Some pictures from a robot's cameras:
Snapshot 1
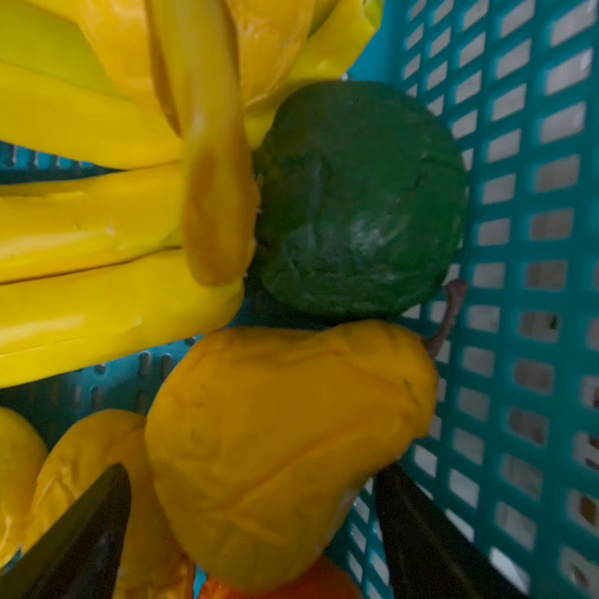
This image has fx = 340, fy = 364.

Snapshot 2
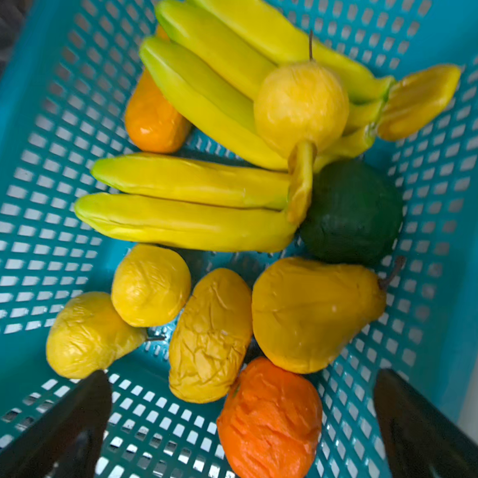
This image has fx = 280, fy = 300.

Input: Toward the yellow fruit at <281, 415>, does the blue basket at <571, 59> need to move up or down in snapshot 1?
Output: down
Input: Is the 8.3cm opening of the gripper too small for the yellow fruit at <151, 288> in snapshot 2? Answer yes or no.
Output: no
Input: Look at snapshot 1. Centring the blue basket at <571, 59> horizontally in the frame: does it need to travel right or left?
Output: left
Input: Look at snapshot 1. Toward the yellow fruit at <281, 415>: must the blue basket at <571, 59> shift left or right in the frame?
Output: left
